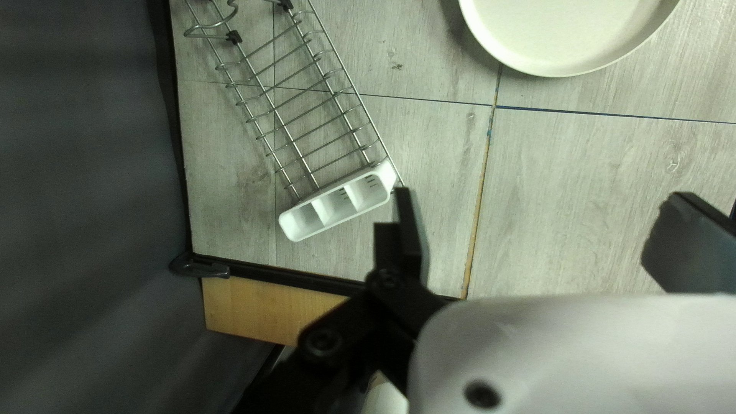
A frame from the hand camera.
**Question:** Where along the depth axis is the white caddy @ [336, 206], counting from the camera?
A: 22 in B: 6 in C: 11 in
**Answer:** A

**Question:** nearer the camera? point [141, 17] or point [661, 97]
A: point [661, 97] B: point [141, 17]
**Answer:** A

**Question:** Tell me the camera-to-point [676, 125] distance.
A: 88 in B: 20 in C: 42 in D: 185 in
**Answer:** B

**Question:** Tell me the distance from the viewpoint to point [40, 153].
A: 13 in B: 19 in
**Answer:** B

